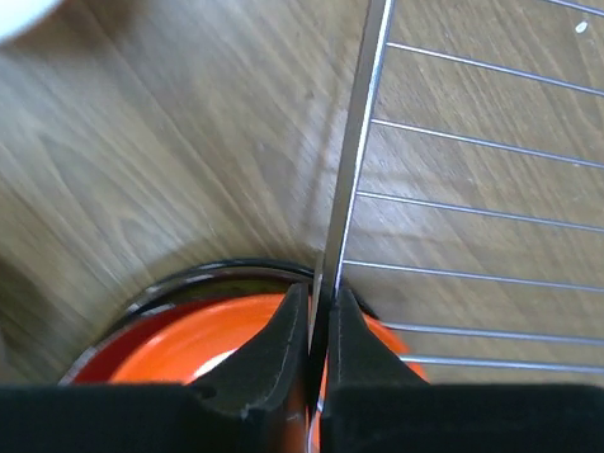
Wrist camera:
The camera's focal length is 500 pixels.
Operator: Order pixel (541, 404) and pixel (166, 366) by distance to the camera: which is closest?
Robot: pixel (541, 404)
Operator: Is pixel (220, 336) out past 40 centimetres from the camera? Answer yes or no.
Robot: no
Operator: does pixel (230, 240) exceed 10 centimetres in distance from the camera
Answer yes or no.
Robot: yes
Operator: What's the camera's distance to pixel (204, 231)?
Robot: 22.9 centimetres
Operator: what's the real distance pixel (22, 306) to pixel (220, 336)
Robot: 8.9 centimetres
